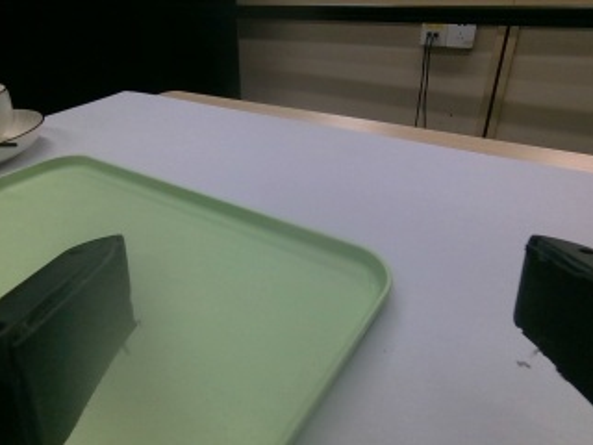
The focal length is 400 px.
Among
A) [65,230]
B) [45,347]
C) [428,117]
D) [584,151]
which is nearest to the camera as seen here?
[45,347]

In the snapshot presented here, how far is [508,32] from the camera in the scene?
1.286 meters

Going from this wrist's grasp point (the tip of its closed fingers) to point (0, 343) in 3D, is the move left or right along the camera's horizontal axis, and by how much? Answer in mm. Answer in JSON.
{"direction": "left", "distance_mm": 46}

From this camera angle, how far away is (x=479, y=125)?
1456 millimetres

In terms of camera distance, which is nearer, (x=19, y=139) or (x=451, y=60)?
(x=19, y=139)

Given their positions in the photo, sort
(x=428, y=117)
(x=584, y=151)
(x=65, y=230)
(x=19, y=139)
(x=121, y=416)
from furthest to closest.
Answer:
1. (x=428, y=117)
2. (x=584, y=151)
3. (x=19, y=139)
4. (x=65, y=230)
5. (x=121, y=416)

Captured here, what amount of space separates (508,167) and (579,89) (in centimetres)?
116.1

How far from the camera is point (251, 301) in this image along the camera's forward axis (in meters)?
0.242

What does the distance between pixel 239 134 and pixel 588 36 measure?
125.1 cm

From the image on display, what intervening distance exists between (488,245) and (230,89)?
143.5cm

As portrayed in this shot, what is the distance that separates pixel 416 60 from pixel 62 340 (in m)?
1.582

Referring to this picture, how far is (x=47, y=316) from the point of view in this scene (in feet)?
0.199

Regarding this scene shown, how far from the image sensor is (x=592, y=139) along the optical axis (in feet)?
4.306

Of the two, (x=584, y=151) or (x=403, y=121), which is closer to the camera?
(x=584, y=151)

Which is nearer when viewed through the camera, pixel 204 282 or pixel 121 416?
pixel 121 416

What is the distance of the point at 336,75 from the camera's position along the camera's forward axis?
1.627m

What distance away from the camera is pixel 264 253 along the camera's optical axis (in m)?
0.281

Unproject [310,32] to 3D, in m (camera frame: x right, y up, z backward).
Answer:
(0.054, 0.756, -1.599)

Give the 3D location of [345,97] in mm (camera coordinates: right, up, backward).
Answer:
(200, 511, -1650)

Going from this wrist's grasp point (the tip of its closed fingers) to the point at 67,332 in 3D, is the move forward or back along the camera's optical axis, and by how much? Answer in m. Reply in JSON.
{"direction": "back", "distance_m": 0.047}

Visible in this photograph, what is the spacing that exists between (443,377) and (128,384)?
15.5 cm

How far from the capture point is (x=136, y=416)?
0.594 ft

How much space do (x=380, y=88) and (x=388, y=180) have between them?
1.301m

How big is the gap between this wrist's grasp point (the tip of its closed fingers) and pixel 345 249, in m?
0.161

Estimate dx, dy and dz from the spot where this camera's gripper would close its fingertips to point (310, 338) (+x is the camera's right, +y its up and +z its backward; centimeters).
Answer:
(0.1, -5.4, -10.5)

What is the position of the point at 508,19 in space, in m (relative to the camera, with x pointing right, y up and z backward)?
(0.637, 0.611, -1.220)

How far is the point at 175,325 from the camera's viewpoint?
0.227 m
